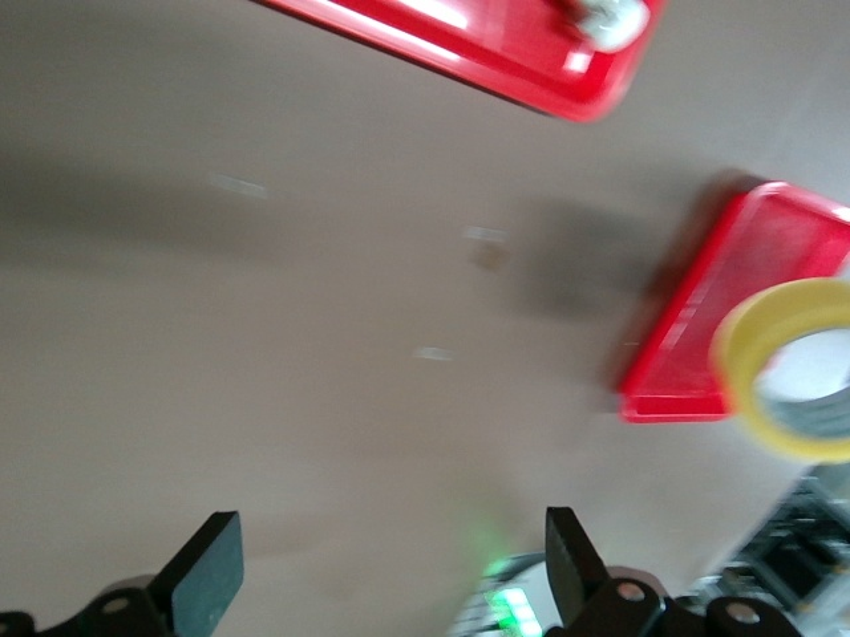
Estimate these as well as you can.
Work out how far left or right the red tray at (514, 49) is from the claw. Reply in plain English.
I need to move sideways to line up with the red tray at (514, 49), and the move is 7.4 centimetres to the right.
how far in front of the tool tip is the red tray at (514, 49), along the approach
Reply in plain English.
The forward offset of the red tray at (514, 49) from the gripper's fingertips along the gripper's axis is 24.1 centimetres.
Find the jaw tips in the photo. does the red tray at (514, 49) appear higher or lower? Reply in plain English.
In the photo, the red tray at (514, 49) appears higher than the jaw tips.
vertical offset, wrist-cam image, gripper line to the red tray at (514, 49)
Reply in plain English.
In the wrist view, the vertical jog that puts the tool tip in line with the red tray at (514, 49) is 24.8 centimetres up.
